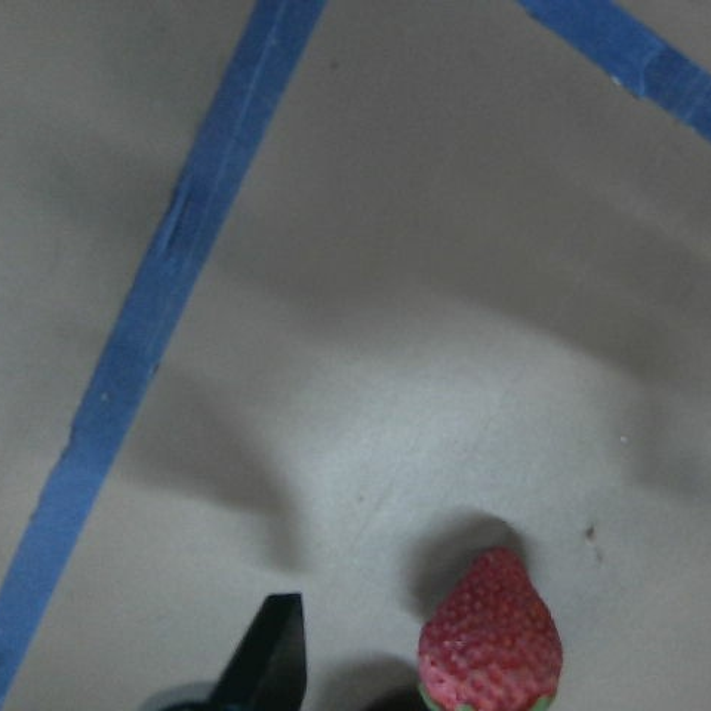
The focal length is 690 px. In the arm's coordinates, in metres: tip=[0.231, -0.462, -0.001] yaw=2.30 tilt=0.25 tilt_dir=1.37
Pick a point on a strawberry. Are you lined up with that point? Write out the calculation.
Strawberry: at (489, 645)
Going straight down, the gripper lands at: (509, 605)
Offset right in the image ≈ -0.008 m
Offset up in the image ≈ 0.003 m
Image right, in the arm's axes = (cos(yaw), sin(yaw)) = (cos(2.30), sin(2.30)) = (-0.666, 0.746)
Image up, in the arm's axes = (-sin(yaw), cos(yaw)) = (-0.746, -0.666)
Move = offset right × image right + offset up × image up = -0.008 × (-0.666, 0.746) + 0.003 × (-0.746, -0.666) = (0.003, -0.008) m
Goal = tip + move = (0.231, -0.462) + (0.003, -0.008) = (0.234, -0.470) m
Length of the move = √(0.003² + (-0.008)²) = 0.009 m
Lined up (within 0.02 m)? 0.009 < 0.02, so yes
